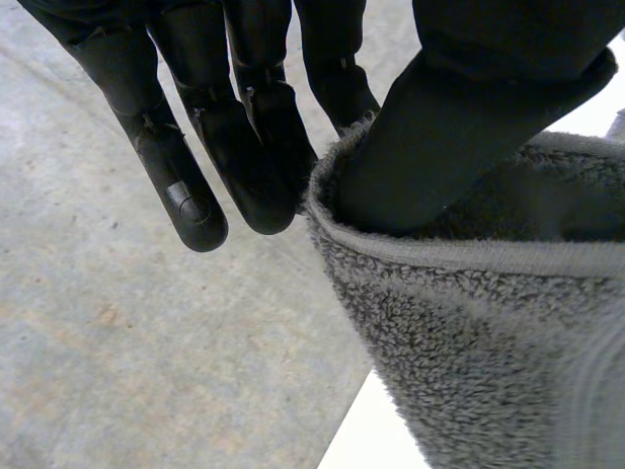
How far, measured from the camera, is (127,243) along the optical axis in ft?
2.058

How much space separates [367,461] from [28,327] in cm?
52.4

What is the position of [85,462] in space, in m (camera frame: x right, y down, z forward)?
(-0.323, 0.325, 0.559)

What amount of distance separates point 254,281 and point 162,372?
0.199 metres

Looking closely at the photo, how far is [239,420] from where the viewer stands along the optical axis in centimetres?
62.3

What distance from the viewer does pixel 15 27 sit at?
644mm

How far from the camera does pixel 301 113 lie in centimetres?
75.4

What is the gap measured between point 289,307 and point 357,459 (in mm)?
253

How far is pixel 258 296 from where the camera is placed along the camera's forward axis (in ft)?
2.191

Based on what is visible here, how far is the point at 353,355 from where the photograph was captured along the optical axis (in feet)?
2.270

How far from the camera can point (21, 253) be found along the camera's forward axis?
585 millimetres

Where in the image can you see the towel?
[476, 346]

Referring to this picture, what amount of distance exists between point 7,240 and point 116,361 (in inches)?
9.42

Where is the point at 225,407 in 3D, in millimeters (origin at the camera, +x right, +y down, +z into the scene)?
(-137, 273, 621)

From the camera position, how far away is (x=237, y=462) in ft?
2.004
